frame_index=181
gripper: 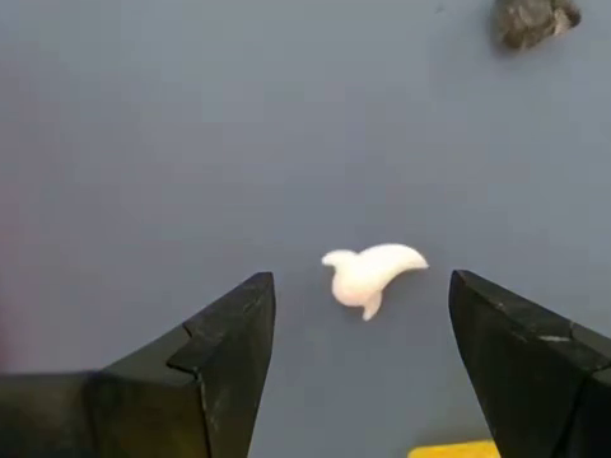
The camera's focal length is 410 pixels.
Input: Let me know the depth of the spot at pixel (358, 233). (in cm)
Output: about 13.7 cm
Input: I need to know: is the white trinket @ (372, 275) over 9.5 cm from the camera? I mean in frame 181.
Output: yes
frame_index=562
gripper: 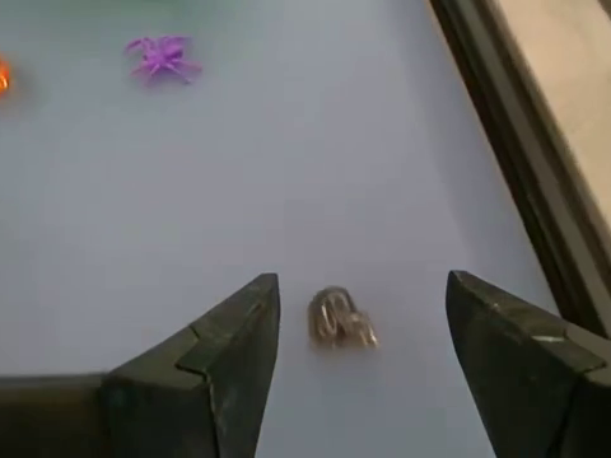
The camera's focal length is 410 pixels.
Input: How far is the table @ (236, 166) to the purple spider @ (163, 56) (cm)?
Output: about 6.9 cm
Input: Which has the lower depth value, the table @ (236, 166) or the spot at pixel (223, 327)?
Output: the spot at pixel (223, 327)
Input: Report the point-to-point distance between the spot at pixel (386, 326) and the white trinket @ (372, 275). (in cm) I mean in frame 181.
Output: about 1.8 cm
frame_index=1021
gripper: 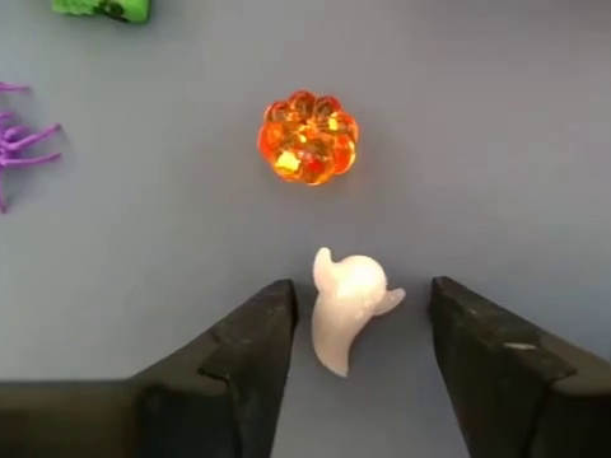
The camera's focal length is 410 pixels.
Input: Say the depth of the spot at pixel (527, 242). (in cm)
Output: about 10.2 cm
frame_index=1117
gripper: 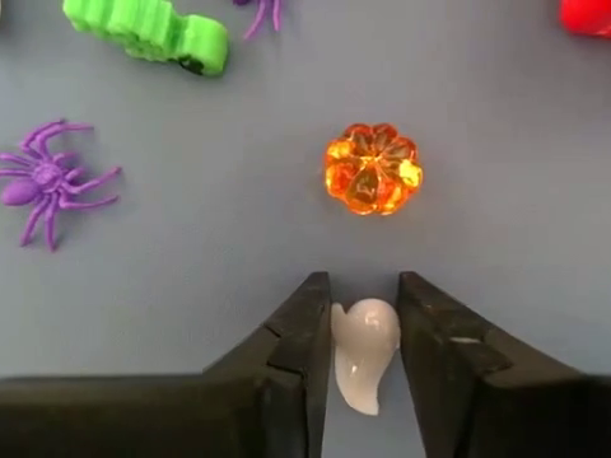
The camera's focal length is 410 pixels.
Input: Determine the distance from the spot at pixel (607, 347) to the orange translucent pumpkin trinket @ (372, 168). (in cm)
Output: about 8.4 cm
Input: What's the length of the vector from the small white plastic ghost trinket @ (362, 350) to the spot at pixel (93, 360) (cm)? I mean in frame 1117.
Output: about 7.0 cm
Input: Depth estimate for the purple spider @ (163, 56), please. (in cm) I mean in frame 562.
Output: about 19.7 cm
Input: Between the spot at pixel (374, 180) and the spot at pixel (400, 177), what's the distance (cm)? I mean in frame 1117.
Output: about 0.6 cm
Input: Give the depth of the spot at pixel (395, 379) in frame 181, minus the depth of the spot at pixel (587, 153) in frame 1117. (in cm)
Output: 2.8 cm
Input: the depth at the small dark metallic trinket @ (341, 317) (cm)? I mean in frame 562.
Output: about 15.4 cm
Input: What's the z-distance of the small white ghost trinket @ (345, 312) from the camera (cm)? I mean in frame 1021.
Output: about 9.6 cm
